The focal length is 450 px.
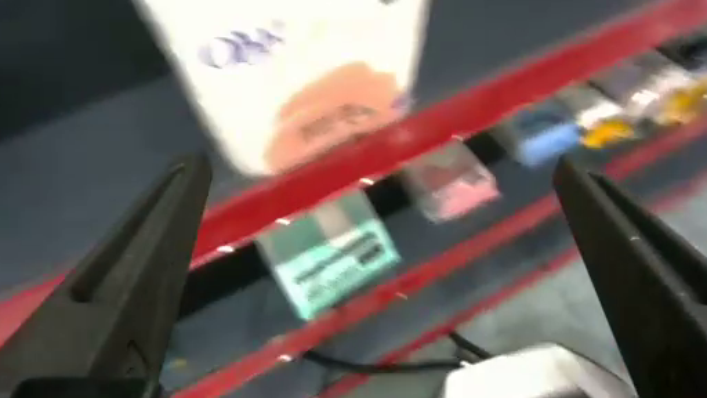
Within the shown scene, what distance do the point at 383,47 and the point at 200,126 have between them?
0.160 metres

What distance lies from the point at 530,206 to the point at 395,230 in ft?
0.787

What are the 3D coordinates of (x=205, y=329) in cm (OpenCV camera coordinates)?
(-21.5, 18.9, 65.6)

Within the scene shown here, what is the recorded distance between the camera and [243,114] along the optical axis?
0.267m

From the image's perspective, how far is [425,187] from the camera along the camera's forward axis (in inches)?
29.15

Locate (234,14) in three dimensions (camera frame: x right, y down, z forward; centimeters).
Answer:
(-5.7, -8.8, 21.2)

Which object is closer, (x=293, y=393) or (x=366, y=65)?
(x=366, y=65)

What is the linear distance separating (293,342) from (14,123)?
0.439 m

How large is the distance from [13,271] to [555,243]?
1068 mm

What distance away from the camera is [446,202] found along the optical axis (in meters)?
0.733

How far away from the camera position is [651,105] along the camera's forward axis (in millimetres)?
842

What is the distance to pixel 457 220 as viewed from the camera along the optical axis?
0.753m

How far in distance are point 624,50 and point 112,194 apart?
0.461 metres

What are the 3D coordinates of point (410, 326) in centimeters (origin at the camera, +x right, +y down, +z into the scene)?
(12.8, 28.7, 102.2)

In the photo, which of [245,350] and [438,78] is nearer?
[438,78]

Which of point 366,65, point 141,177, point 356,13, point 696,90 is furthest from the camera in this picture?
point 696,90

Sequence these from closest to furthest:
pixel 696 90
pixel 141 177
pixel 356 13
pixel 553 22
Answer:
pixel 356 13
pixel 141 177
pixel 553 22
pixel 696 90

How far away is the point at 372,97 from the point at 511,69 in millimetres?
135

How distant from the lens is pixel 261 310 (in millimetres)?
668

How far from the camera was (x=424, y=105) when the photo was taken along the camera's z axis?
1.168 feet

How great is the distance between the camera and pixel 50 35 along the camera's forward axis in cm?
40.0

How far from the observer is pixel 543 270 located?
1.077 m
